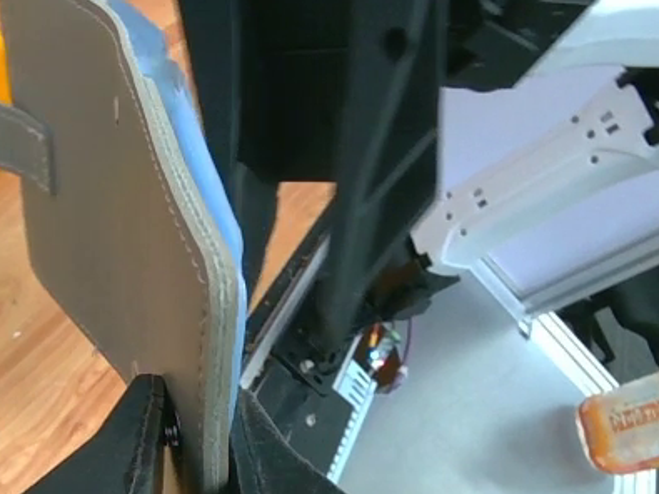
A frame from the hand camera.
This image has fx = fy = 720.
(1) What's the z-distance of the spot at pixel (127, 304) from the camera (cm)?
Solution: 14.5
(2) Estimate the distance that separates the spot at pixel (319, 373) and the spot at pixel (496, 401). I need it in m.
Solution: 0.290
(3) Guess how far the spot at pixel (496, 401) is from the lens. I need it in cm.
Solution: 88.7
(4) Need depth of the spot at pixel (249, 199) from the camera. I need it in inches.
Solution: 8.8
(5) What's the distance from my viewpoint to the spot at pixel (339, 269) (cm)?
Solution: 19.4
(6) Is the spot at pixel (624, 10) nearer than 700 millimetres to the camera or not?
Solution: yes
